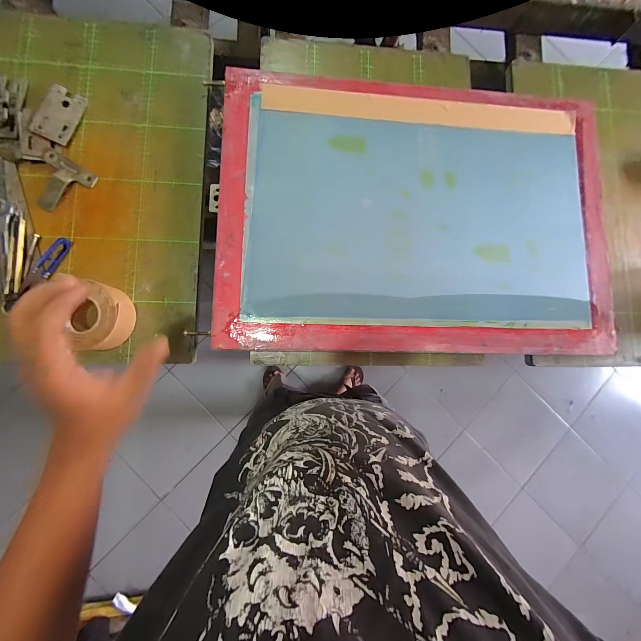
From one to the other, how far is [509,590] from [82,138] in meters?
0.76

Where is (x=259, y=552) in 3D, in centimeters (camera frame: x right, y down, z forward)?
(-4.3, 16.3, 20.0)

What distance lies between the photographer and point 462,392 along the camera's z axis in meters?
1.39

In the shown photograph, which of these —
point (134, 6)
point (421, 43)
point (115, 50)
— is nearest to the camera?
point (115, 50)

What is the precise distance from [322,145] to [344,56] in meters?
0.21

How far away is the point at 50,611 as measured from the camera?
244 millimetres

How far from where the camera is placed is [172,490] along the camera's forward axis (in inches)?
50.76

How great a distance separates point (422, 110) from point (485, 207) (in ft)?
0.66

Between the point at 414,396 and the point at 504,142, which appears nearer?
the point at 504,142

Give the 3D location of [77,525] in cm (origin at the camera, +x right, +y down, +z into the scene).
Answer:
(-22.3, 18.8, 26.1)

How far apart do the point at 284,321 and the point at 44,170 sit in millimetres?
459

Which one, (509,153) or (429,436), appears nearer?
(509,153)

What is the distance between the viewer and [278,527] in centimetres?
22.0

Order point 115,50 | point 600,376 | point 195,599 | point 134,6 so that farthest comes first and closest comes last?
point 600,376, point 134,6, point 115,50, point 195,599

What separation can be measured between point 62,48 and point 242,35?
317mm

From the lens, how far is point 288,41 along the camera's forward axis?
0.52m

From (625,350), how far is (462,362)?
11.34 inches

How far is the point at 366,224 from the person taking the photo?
0.47 m

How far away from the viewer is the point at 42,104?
0.46 meters

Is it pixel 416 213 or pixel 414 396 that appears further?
pixel 414 396

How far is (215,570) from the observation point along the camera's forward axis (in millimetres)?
195

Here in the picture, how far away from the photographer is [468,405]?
1411mm

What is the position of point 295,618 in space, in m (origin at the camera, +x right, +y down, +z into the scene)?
(-0.014, 0.169, 0.161)
